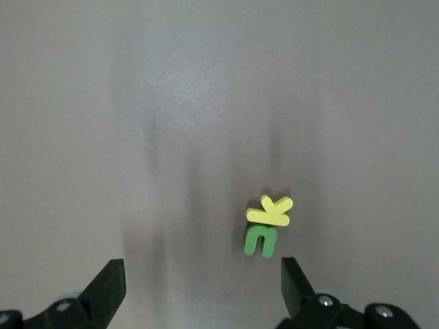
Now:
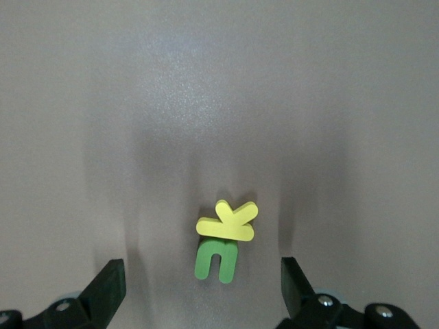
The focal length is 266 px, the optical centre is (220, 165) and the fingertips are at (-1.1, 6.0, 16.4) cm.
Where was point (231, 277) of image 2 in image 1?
[272, 253]
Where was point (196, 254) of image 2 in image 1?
[246, 236]
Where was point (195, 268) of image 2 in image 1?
[245, 247]
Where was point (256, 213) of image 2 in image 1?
[291, 205]
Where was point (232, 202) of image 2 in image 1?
[273, 196]
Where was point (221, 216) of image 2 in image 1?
[265, 207]
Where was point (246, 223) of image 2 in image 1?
[284, 212]
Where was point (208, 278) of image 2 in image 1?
[254, 254]
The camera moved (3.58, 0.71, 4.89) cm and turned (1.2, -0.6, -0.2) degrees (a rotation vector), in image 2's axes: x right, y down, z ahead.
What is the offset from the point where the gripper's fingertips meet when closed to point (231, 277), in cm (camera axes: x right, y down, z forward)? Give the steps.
In image 1: (272, 253)
Lens distortion: small
With the camera's turn undone = (272, 253) rotated by (-1.2, 0.6, 0.2) degrees = (275, 260)
Shift in x = 275 − 231 = 44 px
Pixels from centre = 275 − 220 = 55 px
Depth = (focal length × move right − pixels from centre × move ahead) / shift = (266 × 3.58 − 55 × 4.89) / 44 = (952.28 − 268.95) / 44 = 683.33 / 44 = 15.5 cm
Right of the camera = (x − centre x) × depth / focal length = (231 − 220) × 15.5 / 266 = 0.6 cm
Down from the camera = (y − centre y) × depth / focal length = (277 − 165) × 15.5 / 266 = 6.5 cm
Offset = (right, down, depth) − fingertips = (0.6, 6.5, 15.5) − (-1.1, 6.0, 16.4) = (1.7, 0.5, -0.9) cm
Between the fingers? yes
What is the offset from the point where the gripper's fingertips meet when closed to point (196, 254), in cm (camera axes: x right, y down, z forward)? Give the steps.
In image 1: (246, 236)
Lens distortion: small
With the camera's turn undone = (246, 236) rotated by (-1.2, 0.6, 0.2) degrees = (249, 242)
Shift in x = 249 − 196 = 53 px
Pixels from centre = 249 − 220 = 29 px
Depth = (focal length × move right − pixels from centre × move ahead) / shift = (266 × 3.58 − 29 × 4.89) / 53 = (952.28 − 141.81) / 53 = 810.47 / 53 = 15.3 cm
Right of the camera = (x − centre x) × depth / focal length = (196 − 220) × 15.3 / 266 = -1.4 cm
Down from the camera = (y − centre y) × depth / focal length = (254 − 165) × 15.3 / 266 = 5.1 cm
Offset = (right, down, depth) − fingertips = (-1.4, 5.1, 15.3) − (-1.1, 6.0, 16.4) = (-0.3, -0.9, -1.1) cm
Between the fingers? yes
